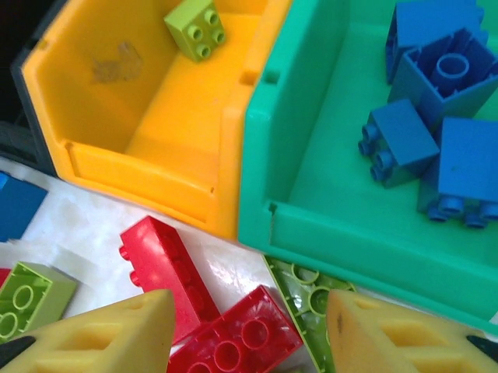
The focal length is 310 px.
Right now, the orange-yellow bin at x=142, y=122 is 0.17 m from the gripper tips.
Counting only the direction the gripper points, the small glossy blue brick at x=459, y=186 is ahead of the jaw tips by 0.05 m.
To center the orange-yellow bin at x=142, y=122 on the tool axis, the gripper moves 0.08 m left and 0.02 m up.
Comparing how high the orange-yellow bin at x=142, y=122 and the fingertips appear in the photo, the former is higher.
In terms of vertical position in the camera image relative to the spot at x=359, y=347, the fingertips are further up.
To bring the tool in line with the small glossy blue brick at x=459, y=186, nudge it right.
